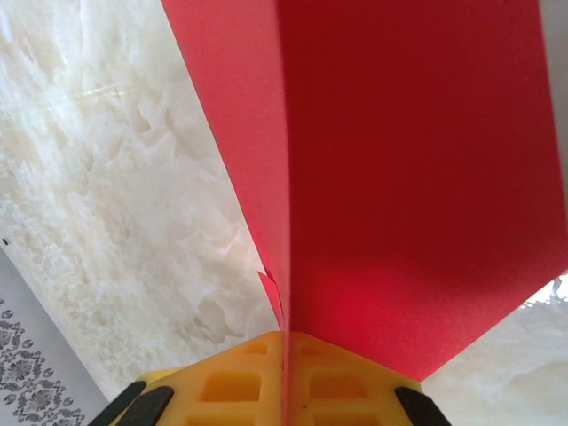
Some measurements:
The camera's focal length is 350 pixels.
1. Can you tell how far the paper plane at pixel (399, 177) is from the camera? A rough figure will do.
9 centimeters.
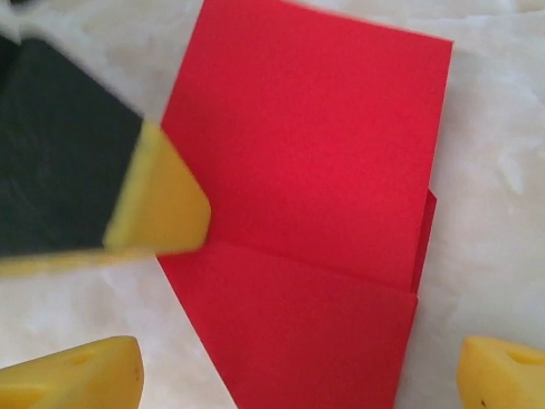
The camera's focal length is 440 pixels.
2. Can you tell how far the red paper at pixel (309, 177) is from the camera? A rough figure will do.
17 centimeters.
